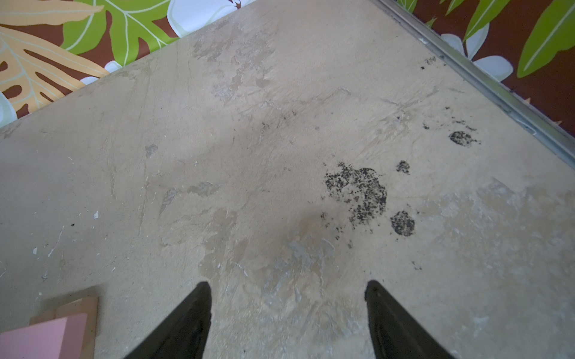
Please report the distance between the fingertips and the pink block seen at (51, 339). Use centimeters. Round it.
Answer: Roughly 19 cm.
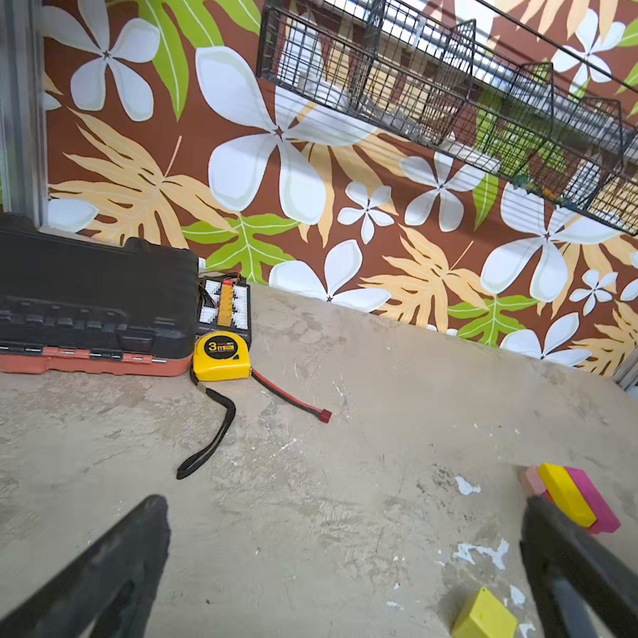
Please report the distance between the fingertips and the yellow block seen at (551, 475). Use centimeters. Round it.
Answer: Roughly 38 cm.
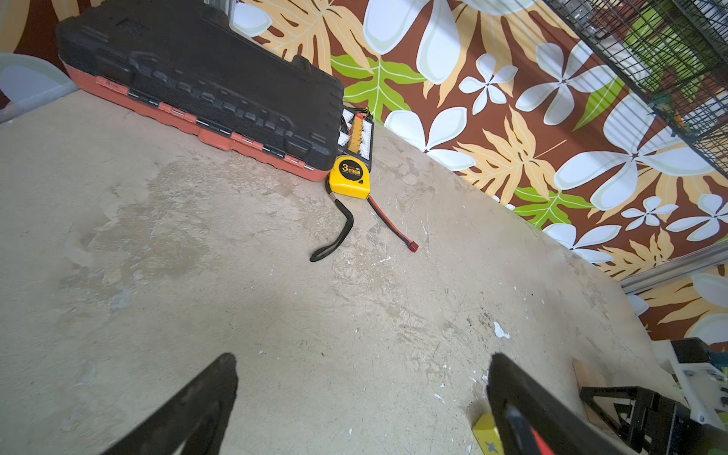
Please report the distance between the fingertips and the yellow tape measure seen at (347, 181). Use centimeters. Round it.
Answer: Roughly 27 cm.
